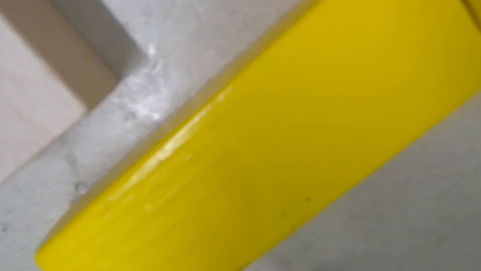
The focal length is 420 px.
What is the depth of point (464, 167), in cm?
9.4
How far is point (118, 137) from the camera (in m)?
0.089
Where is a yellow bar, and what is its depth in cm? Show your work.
Pixel: (361, 73)
Opposite edges: (221, 89), (317, 212)
Size in the image = sqrt((317 - 221)**2 + (212 - 89)**2) = 156 px
Physical size ~ 2.8 cm
Depth = focal length * physical size / size in the image = 420 * 2.8 / 156 = 7.5 cm
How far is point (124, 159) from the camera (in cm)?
8.6
